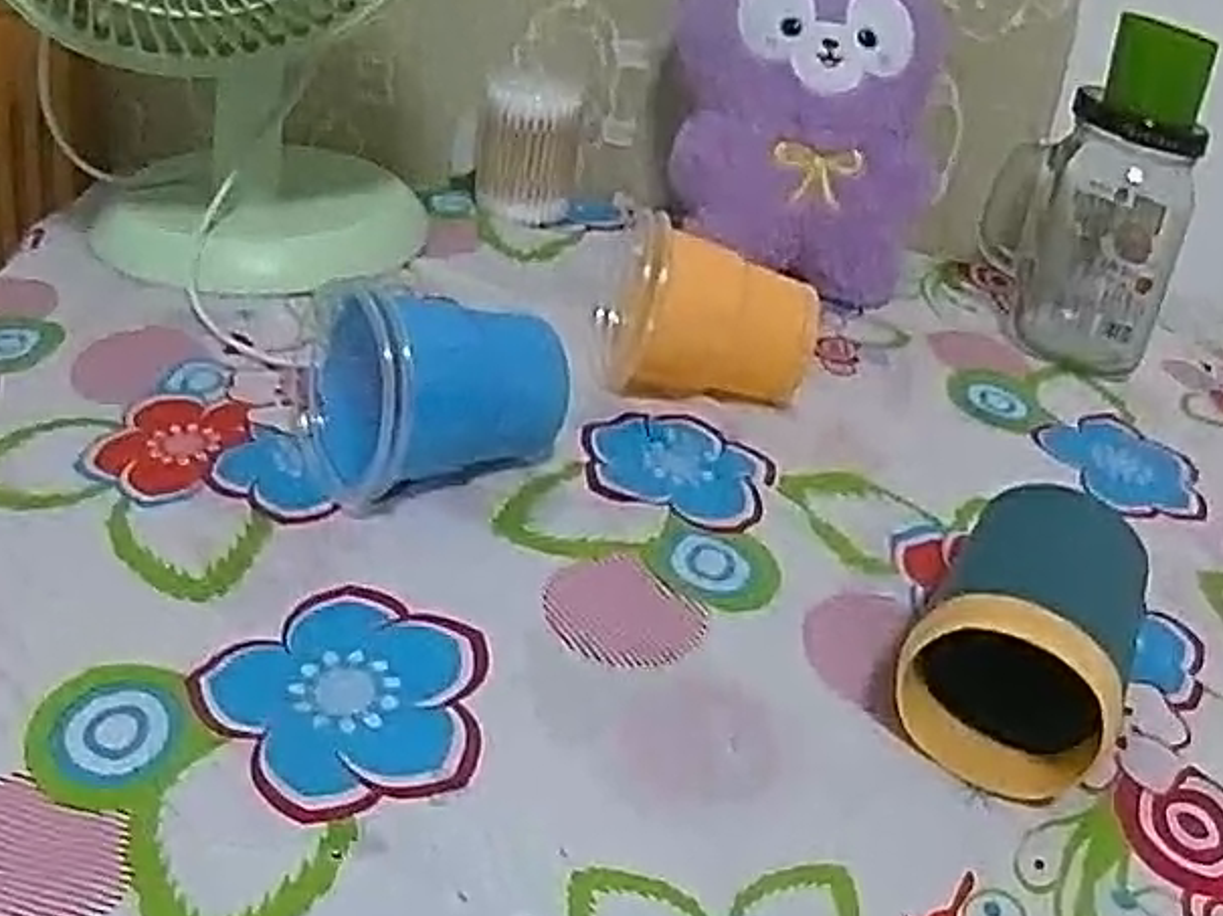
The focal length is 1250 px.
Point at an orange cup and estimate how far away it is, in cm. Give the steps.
Location: (710, 334)
Opposite edges: (683, 400), (742, 258)
Span in pixels = √((742 − 683)² + (400 − 258)²) = 154 px
Physical span ≈ 6.4 cm
Distance from the camera = focal length × physical span / span in pixels = 1250 × 6.4 / 154 = 51.9 cm
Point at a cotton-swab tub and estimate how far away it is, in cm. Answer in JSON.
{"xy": [536, 144], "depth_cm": 64.1}
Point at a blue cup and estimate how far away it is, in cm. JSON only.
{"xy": [439, 391], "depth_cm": 40.6}
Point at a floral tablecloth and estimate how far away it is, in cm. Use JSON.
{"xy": [409, 892], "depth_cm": 30.2}
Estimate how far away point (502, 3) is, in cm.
63.6
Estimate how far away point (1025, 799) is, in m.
0.350
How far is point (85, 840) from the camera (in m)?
0.299
